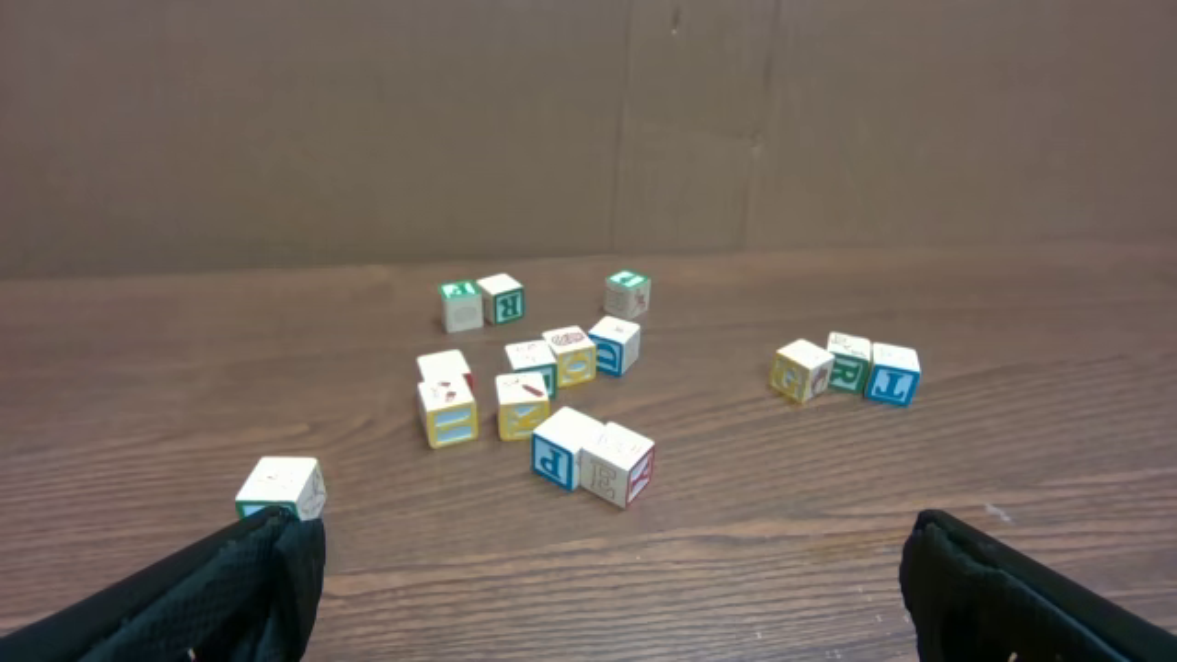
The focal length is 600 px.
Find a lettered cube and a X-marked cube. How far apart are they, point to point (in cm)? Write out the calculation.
Lettered cube: pixel (892, 383), depth ≈ 41.6 cm
X-marked cube: pixel (571, 431), depth ≈ 33.7 cm
Gap across the image ≈ 22.3 cm
Depth gap = 41.6 − 33.7 = 7.9 cm
Total distance = √(gap across the image² + depth gap²) = √(22.3² + 7.9²) = 23.7 cm
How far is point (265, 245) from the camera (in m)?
0.59
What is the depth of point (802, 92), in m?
0.60
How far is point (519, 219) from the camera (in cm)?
61.4
